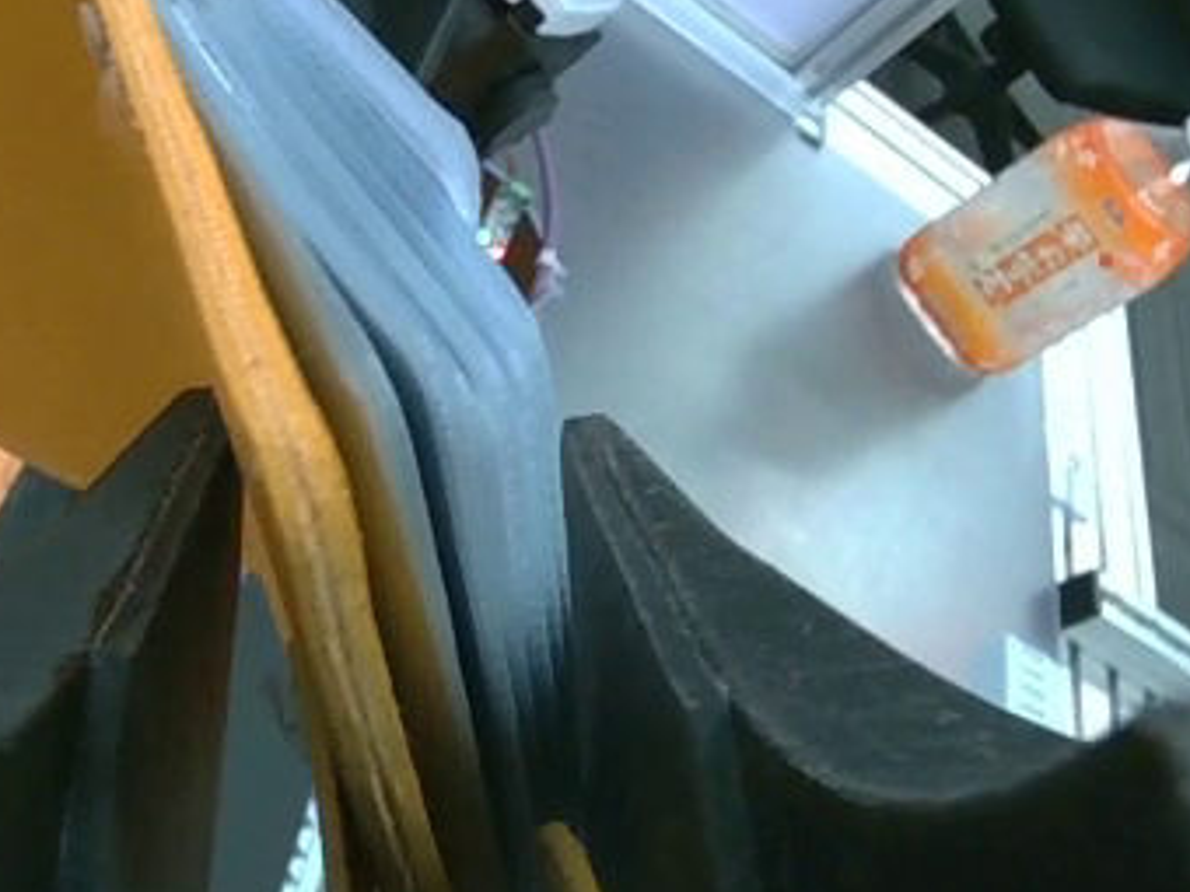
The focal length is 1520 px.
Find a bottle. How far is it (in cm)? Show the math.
Pixel: (1069, 236)
Endpoints: (1037, 152), (1135, 292)
Size in the image = sqrt((1135 - 1037)^2 + (292 - 152)^2) = 171 px
Physical size: about 9.2 cm
Distance = focal length * physical size / size in the image = 1520 * 9.2 / 171 = 81.8 cm
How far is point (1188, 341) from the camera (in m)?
2.88
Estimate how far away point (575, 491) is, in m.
0.12
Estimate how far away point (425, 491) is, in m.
0.11
